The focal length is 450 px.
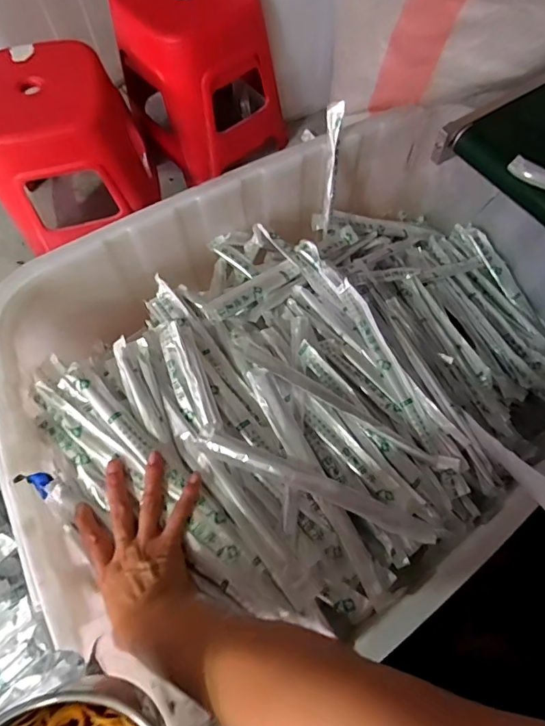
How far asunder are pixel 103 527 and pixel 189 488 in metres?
0.094

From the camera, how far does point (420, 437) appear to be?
0.519 meters

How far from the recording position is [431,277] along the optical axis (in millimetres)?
702

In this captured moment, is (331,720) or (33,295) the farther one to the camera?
(33,295)

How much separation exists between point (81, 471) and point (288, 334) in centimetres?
27.0

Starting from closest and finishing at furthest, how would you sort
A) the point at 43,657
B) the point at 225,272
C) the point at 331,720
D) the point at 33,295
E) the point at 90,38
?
the point at 331,720
the point at 43,657
the point at 33,295
the point at 225,272
the point at 90,38

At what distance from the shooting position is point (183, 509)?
0.432 m

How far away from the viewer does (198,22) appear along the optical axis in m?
0.826

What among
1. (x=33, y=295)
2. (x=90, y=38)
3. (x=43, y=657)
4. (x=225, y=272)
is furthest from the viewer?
(x=90, y=38)

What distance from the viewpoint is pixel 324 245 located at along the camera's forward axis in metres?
0.665

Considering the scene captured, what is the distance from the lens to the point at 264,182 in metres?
0.585

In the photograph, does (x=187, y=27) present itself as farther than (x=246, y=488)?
Yes

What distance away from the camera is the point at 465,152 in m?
0.554

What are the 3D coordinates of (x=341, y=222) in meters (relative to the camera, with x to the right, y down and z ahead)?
(0.112, -0.223, 0.701)

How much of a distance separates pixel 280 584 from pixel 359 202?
567 mm

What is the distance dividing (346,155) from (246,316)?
271 mm

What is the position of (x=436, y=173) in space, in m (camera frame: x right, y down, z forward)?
(0.270, -0.311, 0.709)

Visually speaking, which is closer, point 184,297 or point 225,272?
point 184,297

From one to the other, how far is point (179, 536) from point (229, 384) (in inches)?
6.60

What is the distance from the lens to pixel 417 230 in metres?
0.773

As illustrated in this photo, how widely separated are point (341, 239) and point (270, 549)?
0.446 meters

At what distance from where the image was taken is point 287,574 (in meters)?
0.415

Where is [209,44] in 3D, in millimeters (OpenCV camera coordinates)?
(-117, -606, 844)
